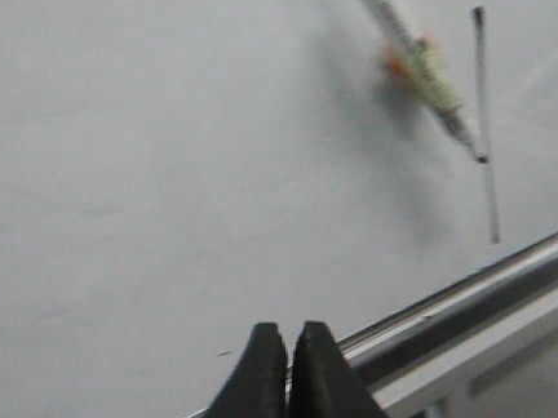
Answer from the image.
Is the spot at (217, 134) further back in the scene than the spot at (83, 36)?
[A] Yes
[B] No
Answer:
[A]
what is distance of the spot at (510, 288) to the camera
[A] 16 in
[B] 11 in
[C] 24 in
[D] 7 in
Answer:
[A]
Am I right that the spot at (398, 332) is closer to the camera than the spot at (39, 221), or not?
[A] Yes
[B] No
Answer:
[B]
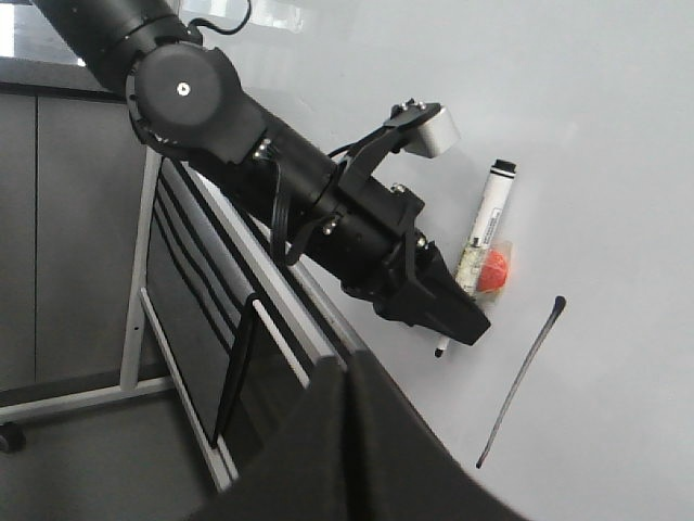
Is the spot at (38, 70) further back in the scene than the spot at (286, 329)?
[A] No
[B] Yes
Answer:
[B]
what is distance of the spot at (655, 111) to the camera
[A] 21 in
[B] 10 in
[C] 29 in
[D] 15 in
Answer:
[B]
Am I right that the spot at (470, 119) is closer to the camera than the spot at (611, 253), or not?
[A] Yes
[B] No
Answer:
[B]
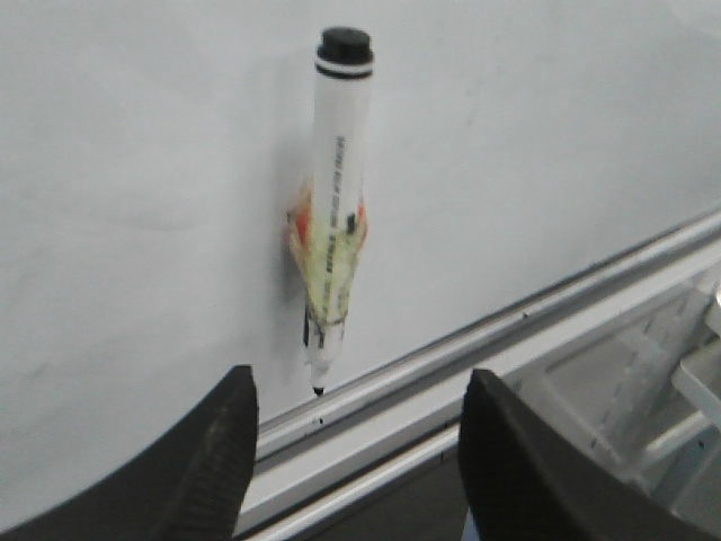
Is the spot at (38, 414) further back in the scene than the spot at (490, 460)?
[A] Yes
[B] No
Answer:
[A]
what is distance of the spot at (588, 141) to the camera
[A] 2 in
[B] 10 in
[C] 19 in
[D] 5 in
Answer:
[B]
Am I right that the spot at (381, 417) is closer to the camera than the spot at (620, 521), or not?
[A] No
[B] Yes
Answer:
[A]
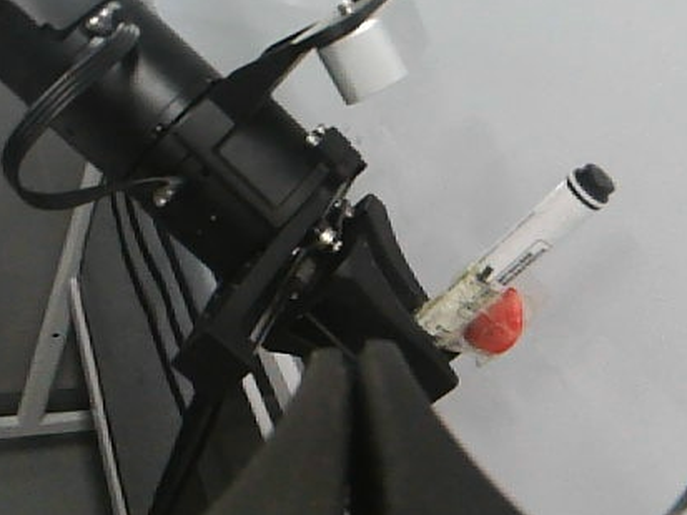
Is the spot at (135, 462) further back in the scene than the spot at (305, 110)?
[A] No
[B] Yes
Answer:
[B]
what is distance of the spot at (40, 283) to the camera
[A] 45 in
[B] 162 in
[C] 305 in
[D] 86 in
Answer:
[A]
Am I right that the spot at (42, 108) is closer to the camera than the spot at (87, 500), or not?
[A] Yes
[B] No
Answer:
[A]
